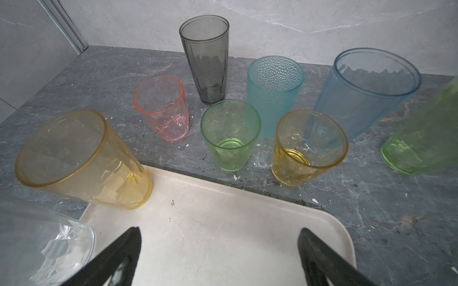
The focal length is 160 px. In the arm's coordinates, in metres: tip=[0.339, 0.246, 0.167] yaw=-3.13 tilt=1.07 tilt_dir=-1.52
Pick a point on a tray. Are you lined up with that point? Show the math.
Tray: pixel (222, 235)
Going straight down, the gripper lands at: (229, 250)
Gap right in the picture ≈ -0.010 m
Gap up in the picture ≈ 0.017 m
Picture right, in the arm's axes = (cos(yaw), sin(yaw)) = (cos(-3.13), sin(-3.13)) = (-1.000, -0.012)
Picture up, in the arm's axes = (-sin(yaw), cos(yaw)) = (0.012, -1.000)
Move = gap right × picture right + gap up × picture up = -0.010 × (-1.000, -0.012) + 0.017 × (0.012, -1.000) = (0.010, -0.017) m
New position = tip + move = (0.339, 0.246) + (0.010, -0.017) = (0.349, 0.229) m
Length of the move = √(0.010² + (-0.017)²) = 0.01972 m
Lined up (within 0.02 m)? 0.01972 < 0.02, so yes
